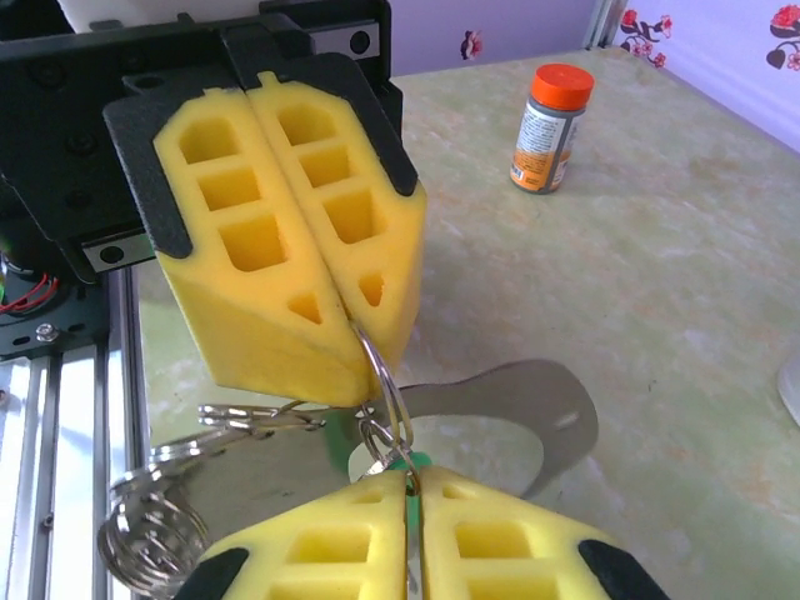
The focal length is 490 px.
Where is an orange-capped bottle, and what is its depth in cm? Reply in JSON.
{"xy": [563, 86], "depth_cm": 40.6}
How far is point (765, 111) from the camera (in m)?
0.599
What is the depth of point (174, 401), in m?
0.322
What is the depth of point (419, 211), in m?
0.094
